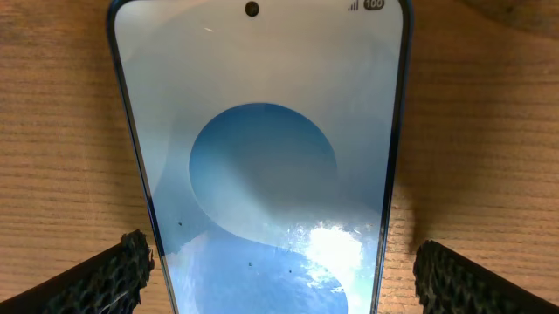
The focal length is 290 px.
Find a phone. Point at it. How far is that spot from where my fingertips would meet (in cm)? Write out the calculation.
Where the fingertips would meet: at (278, 257), depth ≈ 9.5 cm
Phone: at (260, 81), depth ≈ 7.3 cm
Forward = object depth − fingertip depth = 7.3 − 9.5 = -2.2 cm
Right of the fingertips ≈ -0.4 cm
Down from the fingertips ≈ -5.3 cm
Distance = √(forward² + right² + down²) = √((-2.2)² + (-0.4)² + (-5.3)²) = 5.8 cm
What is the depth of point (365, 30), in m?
0.067
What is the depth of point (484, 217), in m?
0.095
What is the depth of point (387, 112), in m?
0.075
